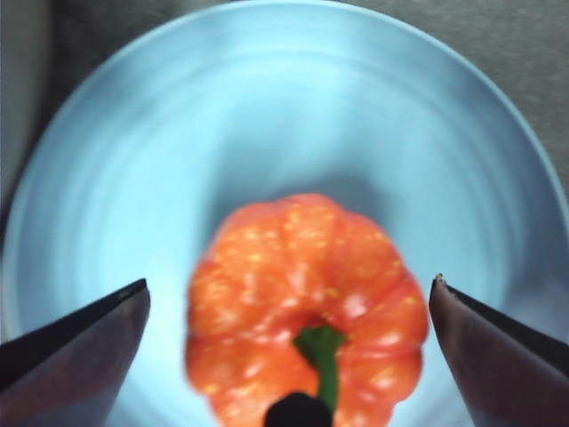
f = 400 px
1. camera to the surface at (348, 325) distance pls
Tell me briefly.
It's about 10.9 centimetres away.
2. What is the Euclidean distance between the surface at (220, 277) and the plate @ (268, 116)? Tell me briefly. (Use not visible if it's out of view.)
It comes to 8.0 centimetres.
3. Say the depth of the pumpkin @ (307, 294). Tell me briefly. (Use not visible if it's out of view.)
10.7 centimetres or so.
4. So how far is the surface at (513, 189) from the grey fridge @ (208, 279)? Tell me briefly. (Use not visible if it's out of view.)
not visible
